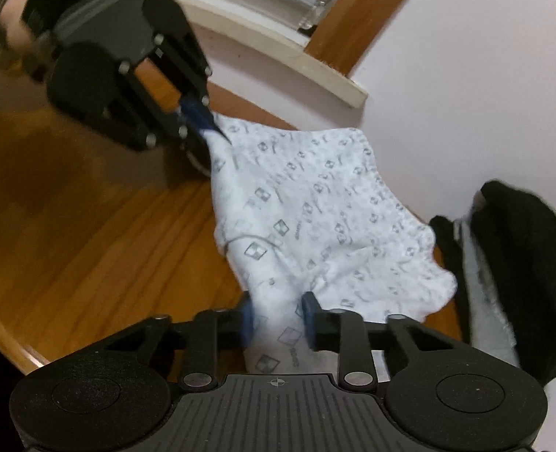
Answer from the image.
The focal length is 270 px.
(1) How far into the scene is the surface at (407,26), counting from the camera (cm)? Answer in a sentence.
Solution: The camera's distance to the surface at (407,26) comes out to 29.0cm.
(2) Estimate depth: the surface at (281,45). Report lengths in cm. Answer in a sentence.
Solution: The surface at (281,45) sits 32.8cm from the camera.
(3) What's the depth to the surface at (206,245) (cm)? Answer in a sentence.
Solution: Relative to the camera, the surface at (206,245) sits at a depth of 17.3cm.
